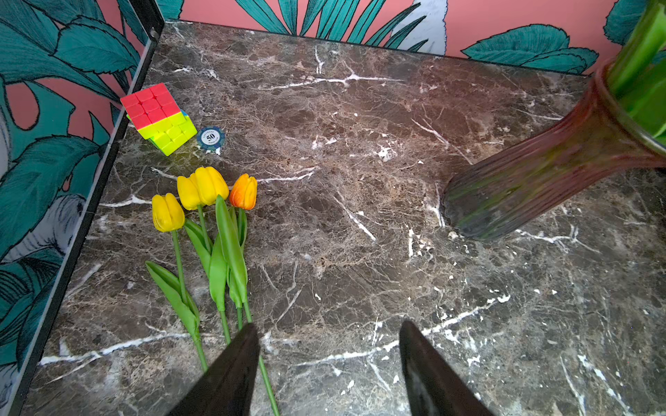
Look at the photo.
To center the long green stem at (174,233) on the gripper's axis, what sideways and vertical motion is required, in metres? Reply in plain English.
The alignment correction needed for the long green stem at (174,233) in the gripper's frame is 0.192 m left and 0.078 m down.
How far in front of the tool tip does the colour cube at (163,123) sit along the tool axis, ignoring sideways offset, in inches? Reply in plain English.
The colour cube at (163,123) lies ahead of the gripper tips, along the gripper axis, by 9.8 in.
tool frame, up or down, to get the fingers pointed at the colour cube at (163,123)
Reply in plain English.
In the end effector's frame, pointing straight at the colour cube at (163,123) requires the gripper to move up.
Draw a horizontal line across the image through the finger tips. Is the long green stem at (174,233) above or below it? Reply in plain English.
In the image, the long green stem at (174,233) is above the finger tips.
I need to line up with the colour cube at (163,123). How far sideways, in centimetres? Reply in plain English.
The left/right gap between the gripper fingers and the colour cube at (163,123) measures 21.2 cm left.
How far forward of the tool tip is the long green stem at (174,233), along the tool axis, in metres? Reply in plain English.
The fingertips would draw even with the long green stem at (174,233) after a forward move of 0.184 m.
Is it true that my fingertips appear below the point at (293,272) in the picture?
Yes.
